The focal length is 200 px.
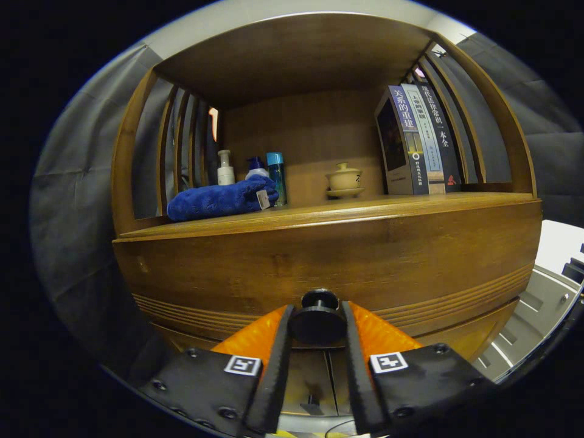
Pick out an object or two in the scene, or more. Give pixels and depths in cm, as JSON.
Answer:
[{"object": "folded blue towel", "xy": [220, 201], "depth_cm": 28.9}, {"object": "blue-capped bottle", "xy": [256, 168], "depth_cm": 48.9}, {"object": "small lidded tea cup", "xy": [344, 180], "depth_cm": 41.7}, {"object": "white pump bottle", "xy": [225, 168], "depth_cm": 50.3}]

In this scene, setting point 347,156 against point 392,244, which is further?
point 347,156

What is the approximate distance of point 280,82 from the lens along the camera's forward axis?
42.1cm

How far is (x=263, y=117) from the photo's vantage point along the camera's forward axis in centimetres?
50.9

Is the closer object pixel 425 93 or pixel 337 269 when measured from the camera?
pixel 337 269

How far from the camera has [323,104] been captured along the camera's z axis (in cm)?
47.3

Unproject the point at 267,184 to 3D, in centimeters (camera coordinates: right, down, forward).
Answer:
(-5.2, -8.2, 40.4)

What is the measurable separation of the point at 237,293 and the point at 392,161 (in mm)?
405

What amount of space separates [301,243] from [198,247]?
98 mm

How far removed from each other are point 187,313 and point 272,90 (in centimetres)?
62.2

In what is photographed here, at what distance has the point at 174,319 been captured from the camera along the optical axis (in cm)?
19.4

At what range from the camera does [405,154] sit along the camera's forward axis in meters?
0.292

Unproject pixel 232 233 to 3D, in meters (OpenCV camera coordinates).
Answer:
(-0.051, 0.013, 0.165)

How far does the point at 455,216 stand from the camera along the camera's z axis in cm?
12.4

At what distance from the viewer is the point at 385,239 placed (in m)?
0.136

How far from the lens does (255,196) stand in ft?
1.085

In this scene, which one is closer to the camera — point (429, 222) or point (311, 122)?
point (429, 222)

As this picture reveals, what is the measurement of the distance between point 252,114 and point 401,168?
1.488ft
